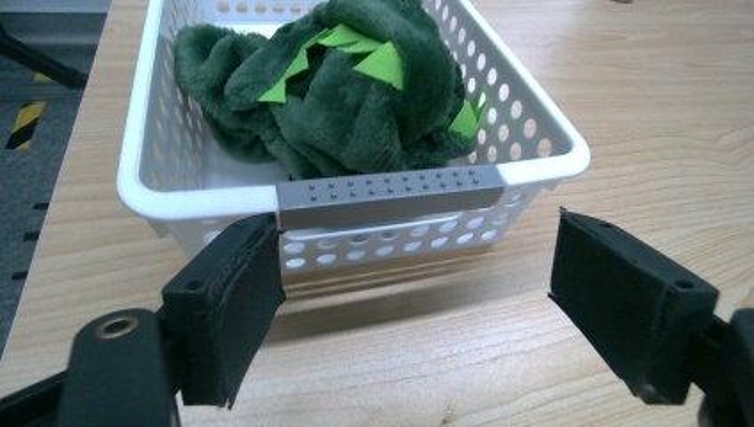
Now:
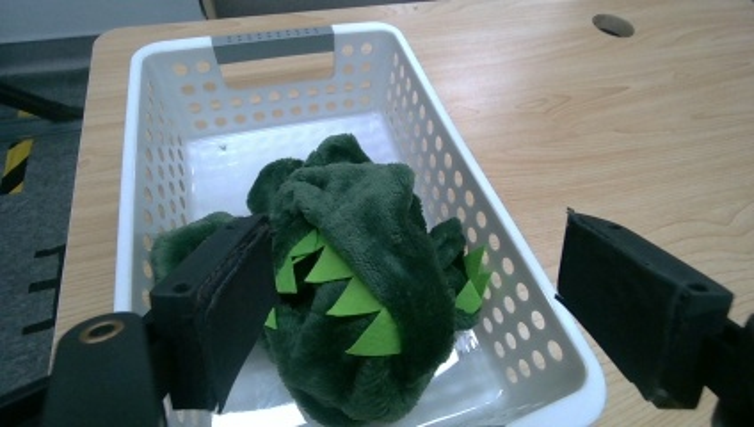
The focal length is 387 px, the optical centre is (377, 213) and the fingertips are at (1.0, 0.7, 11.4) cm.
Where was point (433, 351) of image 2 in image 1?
[430, 101]
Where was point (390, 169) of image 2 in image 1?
out of view
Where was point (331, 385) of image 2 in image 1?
[335, 126]
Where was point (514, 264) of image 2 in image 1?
[511, 86]
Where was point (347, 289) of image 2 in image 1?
[356, 43]
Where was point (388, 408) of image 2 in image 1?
[388, 147]
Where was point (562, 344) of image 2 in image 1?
[553, 137]
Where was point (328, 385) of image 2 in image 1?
[332, 126]
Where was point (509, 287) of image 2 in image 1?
[503, 110]
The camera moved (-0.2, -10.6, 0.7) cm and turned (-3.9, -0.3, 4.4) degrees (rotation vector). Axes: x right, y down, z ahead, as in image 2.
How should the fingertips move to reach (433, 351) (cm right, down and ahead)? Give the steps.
Same point in image 1: (430, 101)
Lens distortion: small
Without the rotation = (430, 101) rotated by (3.9, 0.3, -4.4) degrees = (423, 68)
Shift in y = 68 - 351 = -283 px
Pixels from centre = 68 - 213 = -145 px
Depth = (focal length * move down - pixels from centre * move ahead) / shift = (387 * (-10.6) - (-145) * 0.7) / (-283) = (-4102.2 - (-101.5)) / (-283) = -4000.7 / (-283) = 14.1 cm
Right of the camera = (x - centre x) * depth / focal length = (433 - 377) * 14.1 / 387 = 2.0 cm
Down from the camera = (y - centre y) * depth / focal length = (351 - 213) * 14.1 / 387 = 5.0 cm
Offset = (right, down, depth) - fingertips = (2.0, 5.0, 14.1) - (1.0, 0.7, 11.4) = (1.0, 4.3, 2.7) cm
Between the fingers? no
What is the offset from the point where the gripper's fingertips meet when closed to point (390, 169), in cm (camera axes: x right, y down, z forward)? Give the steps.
Same point in image 1: out of view, so can't triangulate
Depth by eye ≈ 16.7 cm
Right of the camera = (x - centre x) * depth / focal length = (390 - 377) * 16.7 / 387 = 0.6 cm
Down from the camera = (y - centre y) * depth / focal length = (169 - 213) * 16.7 / 387 = -1.9 cm
Offset = (right, down, depth) - fingertips = (0.6, -1.9, 16.7) - (1.0, 0.7, 11.4) = (-0.4, -2.6, 5.3) cm
Between the fingers? no
